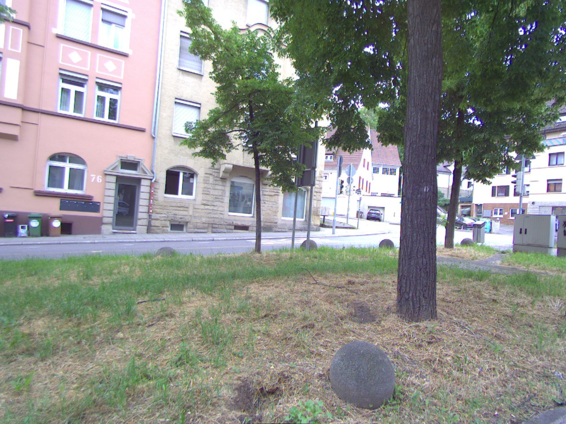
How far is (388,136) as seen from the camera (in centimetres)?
625

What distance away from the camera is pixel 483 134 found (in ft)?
33.8

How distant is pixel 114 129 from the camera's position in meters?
16.0

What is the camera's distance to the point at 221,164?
17987 mm

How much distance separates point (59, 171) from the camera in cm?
1549

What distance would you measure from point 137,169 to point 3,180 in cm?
506

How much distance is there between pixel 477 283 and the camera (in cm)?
585

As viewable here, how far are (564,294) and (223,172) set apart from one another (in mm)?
15168

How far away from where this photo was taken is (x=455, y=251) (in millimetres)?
10882

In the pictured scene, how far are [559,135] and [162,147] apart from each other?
45.4 m

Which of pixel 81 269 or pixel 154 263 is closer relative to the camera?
pixel 81 269

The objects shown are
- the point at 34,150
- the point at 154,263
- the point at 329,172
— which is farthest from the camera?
the point at 329,172

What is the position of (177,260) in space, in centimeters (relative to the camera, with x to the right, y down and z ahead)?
(-196, 87, 645)

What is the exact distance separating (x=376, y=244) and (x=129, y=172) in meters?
11.7

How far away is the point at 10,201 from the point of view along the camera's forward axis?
1413cm

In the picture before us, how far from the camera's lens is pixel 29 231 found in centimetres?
1399

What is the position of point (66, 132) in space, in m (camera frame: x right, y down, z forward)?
(-9.33, -3.28, 15.04)

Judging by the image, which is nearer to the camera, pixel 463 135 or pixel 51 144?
pixel 463 135

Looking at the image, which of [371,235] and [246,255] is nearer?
[246,255]

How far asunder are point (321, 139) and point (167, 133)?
42.6 ft

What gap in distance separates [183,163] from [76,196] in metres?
4.95

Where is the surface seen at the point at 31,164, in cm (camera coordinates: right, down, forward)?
(-1044, -191, 1446)

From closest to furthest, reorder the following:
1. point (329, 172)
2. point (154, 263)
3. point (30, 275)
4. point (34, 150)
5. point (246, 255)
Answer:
1. point (30, 275)
2. point (154, 263)
3. point (246, 255)
4. point (34, 150)
5. point (329, 172)
